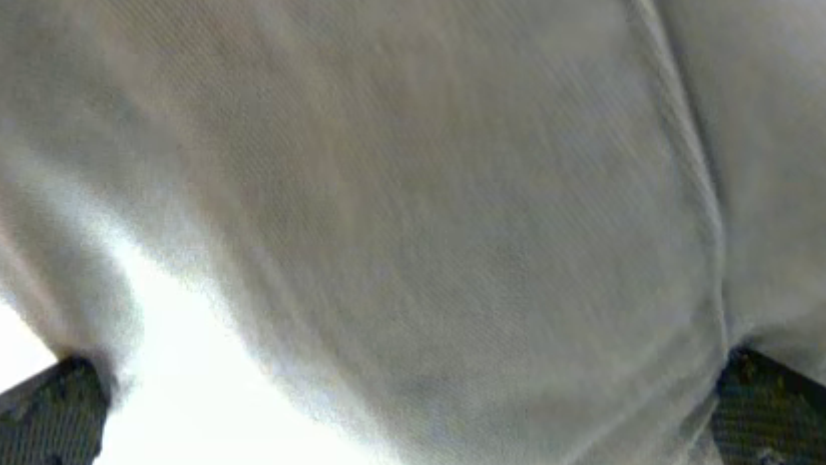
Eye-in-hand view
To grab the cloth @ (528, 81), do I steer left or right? right
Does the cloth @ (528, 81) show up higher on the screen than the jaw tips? yes
